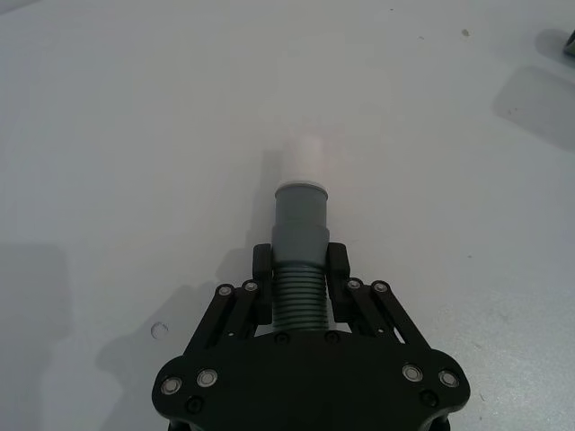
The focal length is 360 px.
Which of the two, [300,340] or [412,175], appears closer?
[300,340]

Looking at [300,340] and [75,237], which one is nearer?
[300,340]

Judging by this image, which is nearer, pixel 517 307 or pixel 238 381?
pixel 238 381

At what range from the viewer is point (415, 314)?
16.9cm

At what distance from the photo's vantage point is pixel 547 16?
0.248m

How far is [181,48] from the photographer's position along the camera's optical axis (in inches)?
9.35

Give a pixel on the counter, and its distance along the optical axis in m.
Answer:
[107,135], 0.212 m

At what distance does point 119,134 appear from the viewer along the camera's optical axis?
212 mm

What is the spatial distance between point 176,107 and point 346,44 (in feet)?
0.392

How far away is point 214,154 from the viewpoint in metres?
0.209

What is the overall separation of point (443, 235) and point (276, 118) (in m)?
0.118

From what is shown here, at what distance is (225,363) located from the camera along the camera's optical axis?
4.24 inches

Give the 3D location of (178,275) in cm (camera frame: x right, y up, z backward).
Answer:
(-5.7, -3.1, -18.6)

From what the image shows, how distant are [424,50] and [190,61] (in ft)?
0.509

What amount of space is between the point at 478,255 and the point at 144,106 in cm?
21.2

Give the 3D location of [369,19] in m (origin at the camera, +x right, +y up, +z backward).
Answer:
(0.057, 0.135, -0.239)

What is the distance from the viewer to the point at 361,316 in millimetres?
140

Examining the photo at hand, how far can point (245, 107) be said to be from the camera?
22.1 cm
